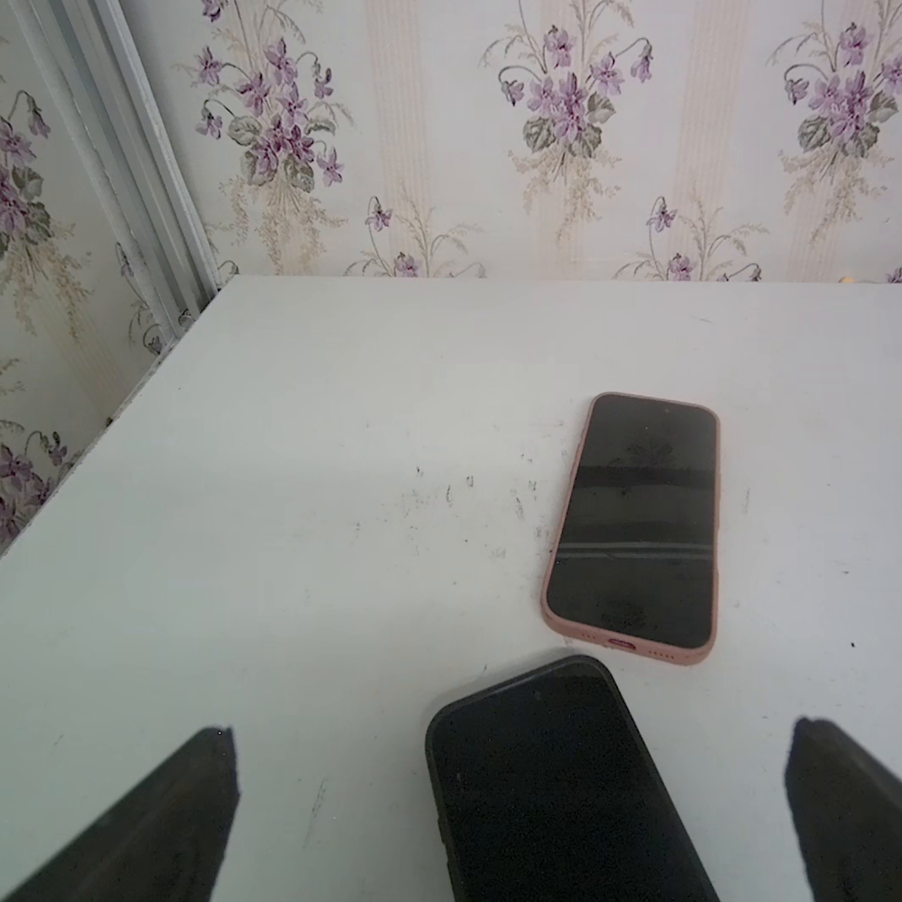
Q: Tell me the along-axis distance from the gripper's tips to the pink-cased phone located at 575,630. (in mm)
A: approx. 116 mm
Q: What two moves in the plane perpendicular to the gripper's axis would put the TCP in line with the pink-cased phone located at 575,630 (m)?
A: right 0.024 m and down 0.090 m
